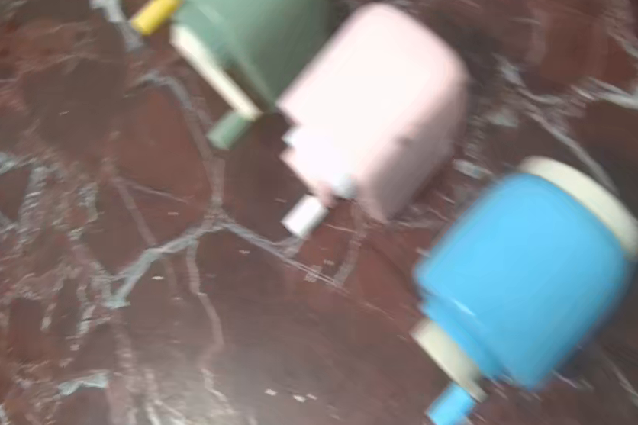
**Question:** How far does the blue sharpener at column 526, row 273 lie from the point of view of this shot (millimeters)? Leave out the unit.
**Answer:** 173

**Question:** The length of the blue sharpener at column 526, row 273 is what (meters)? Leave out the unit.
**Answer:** 0.082

